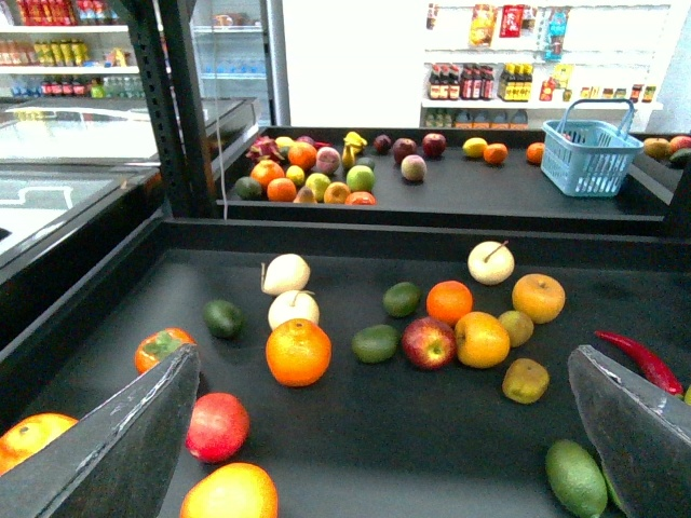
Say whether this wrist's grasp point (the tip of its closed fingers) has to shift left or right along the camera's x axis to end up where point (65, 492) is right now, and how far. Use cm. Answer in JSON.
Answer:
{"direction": "left", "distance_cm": 4.7}

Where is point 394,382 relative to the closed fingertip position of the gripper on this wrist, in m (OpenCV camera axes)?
(0.065, 0.153, 0.537)

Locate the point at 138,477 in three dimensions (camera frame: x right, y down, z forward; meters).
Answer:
(-0.037, 0.038, 0.076)

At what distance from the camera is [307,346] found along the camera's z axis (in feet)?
1.97

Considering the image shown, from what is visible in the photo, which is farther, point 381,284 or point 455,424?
point 381,284

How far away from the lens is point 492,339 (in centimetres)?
63.5

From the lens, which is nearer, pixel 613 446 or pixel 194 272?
pixel 613 446

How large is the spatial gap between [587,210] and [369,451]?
987 mm

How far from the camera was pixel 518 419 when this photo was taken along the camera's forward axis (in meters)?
0.58

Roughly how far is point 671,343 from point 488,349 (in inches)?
13.19

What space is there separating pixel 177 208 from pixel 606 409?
38.83 inches

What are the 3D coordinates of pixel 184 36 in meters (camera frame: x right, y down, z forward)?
(-0.308, -0.436, 0.814)

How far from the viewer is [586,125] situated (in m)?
1.45

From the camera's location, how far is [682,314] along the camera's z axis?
30.19 inches

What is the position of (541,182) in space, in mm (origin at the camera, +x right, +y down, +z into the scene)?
(620, -258, 1355)

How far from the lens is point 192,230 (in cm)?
95.5

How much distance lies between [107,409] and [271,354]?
0.55 m

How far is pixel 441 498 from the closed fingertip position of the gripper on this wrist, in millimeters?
478

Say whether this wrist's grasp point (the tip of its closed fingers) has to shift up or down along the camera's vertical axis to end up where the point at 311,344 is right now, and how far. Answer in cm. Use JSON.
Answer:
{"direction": "down", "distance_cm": 9.0}

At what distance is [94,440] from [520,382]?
61.0 centimetres

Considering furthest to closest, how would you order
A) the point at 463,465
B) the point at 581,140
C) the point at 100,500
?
the point at 581,140
the point at 463,465
the point at 100,500

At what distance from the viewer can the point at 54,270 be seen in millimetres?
726

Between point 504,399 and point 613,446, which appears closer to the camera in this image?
point 613,446

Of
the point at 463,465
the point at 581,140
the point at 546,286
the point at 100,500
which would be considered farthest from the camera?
the point at 581,140

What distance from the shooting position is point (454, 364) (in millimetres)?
668

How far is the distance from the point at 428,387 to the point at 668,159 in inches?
61.04

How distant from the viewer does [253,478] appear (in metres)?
0.44
